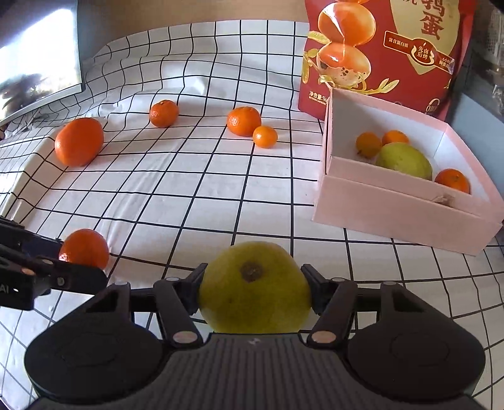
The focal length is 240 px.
Numbering the items starting from the image's right edge, which gets number 1, the lemon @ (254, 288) or the big orange @ (79, 141)? Answer: the lemon
From this camera angle, which side of the big orange @ (79, 141) should you avoid searching to find the small mandarin @ (265, 136): right or left? Answer: left
Does the lemon fail to be farther from the lens than the small mandarin @ (265, 136)? Answer: yes
If this photo were printed and then turned round through a full circle, which side would the red bag @ (399, 51) be on, right or left? Answer: right
Does the left half of the photo contain more or less of the red bag @ (399, 51) than the right half? Answer: less
In normalised coordinates running from -1 at the right edge to +1 at the left edge, is the pink box @ (363, 197)'s horizontal coordinate negative or positive? Answer: negative
